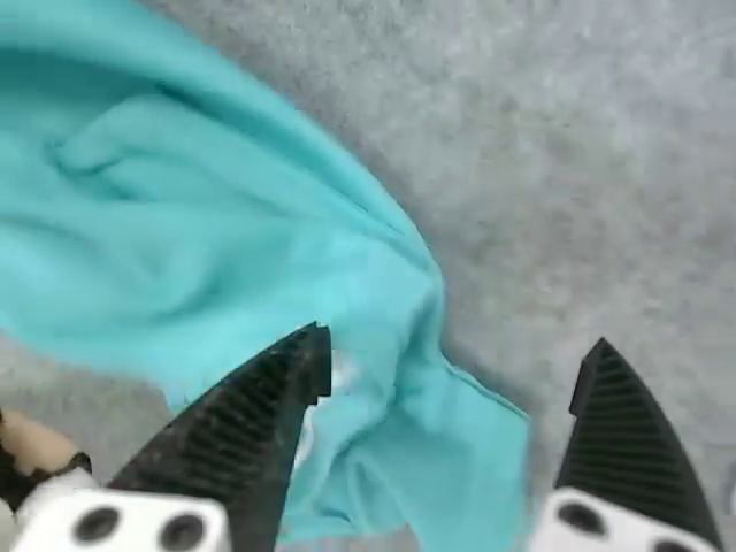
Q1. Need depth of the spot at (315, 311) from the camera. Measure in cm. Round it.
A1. About 19 centimetres from the camera.

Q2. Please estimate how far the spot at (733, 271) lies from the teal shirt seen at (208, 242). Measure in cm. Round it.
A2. Close to 18 centimetres.

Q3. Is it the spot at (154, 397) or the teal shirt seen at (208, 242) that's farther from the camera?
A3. The spot at (154, 397) is the farther one.

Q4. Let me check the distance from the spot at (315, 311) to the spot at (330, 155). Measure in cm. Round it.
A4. About 5 centimetres, straight-line.

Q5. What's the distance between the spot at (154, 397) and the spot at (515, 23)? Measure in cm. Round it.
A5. Roughly 19 centimetres.

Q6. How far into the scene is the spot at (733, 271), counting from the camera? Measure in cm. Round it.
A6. It's about 18 centimetres away.

